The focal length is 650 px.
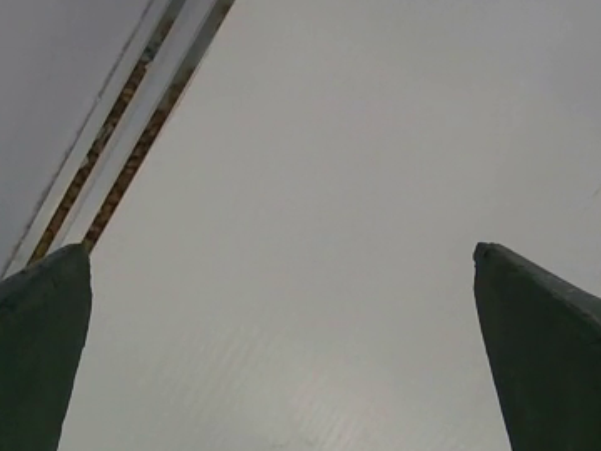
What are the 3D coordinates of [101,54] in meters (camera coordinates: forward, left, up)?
(0.358, 0.112, 0.096)

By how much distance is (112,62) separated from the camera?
1.219 ft

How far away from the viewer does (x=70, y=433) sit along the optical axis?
34.5 cm

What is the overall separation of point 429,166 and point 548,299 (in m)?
0.18

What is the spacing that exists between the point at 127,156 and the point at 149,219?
0.04 meters

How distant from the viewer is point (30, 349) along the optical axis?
115 mm

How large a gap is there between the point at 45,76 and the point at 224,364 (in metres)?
0.17

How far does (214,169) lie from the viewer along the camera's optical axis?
0.31 metres

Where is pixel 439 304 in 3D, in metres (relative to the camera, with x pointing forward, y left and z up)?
(0.287, -0.061, -0.034)

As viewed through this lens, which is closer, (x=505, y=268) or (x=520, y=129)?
(x=505, y=268)

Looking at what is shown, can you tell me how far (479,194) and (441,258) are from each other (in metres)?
0.03

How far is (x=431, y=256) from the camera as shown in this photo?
0.29 metres

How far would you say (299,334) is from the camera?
0.31m

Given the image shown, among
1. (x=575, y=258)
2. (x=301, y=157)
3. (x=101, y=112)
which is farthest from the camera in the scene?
(x=101, y=112)

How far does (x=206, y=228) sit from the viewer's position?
0.32 meters

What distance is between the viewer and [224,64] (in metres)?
0.31

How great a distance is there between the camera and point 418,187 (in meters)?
0.29

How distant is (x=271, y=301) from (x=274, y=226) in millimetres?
35

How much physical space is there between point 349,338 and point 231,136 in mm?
109

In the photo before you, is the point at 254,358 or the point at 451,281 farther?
the point at 254,358

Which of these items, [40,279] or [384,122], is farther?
[384,122]

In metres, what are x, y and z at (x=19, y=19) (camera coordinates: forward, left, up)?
(0.290, 0.129, 0.095)

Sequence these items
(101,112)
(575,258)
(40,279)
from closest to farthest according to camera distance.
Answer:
(40,279) → (575,258) → (101,112)
